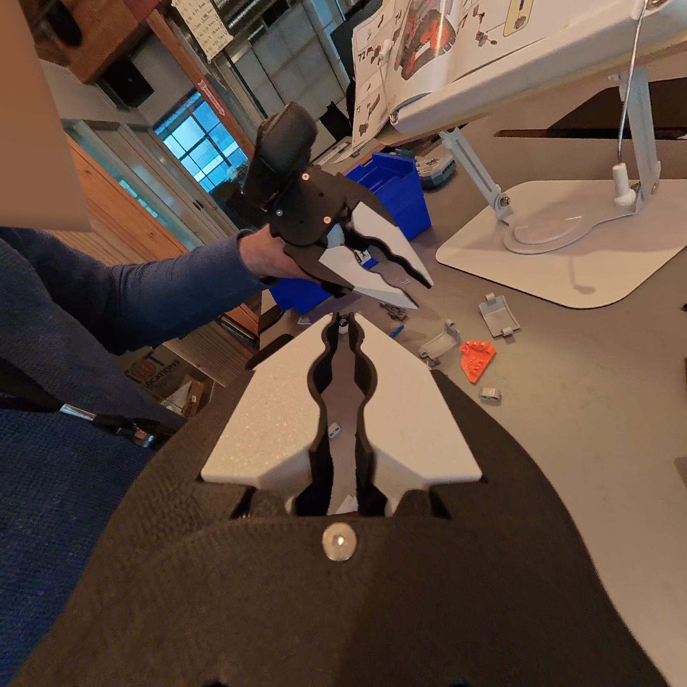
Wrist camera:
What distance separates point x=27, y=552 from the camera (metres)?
0.157 m
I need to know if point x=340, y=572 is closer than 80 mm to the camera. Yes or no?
yes
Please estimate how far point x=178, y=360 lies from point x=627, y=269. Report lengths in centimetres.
298.9 cm
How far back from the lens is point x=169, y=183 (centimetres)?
433.1 cm
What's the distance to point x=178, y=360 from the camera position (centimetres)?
265.0 cm
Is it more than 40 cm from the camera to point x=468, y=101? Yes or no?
no
